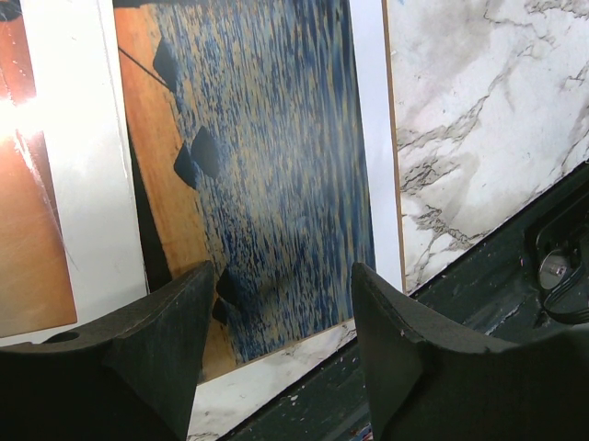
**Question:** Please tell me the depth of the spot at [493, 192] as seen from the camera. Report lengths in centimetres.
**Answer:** 21.9 centimeters

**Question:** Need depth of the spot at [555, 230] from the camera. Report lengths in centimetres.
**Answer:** 24.4 centimeters

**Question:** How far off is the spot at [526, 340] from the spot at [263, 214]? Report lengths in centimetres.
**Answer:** 23.7 centimeters

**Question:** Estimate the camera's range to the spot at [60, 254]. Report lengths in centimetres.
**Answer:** 12.7 centimeters

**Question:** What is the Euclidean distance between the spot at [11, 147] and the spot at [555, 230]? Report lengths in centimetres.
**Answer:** 29.9 centimeters

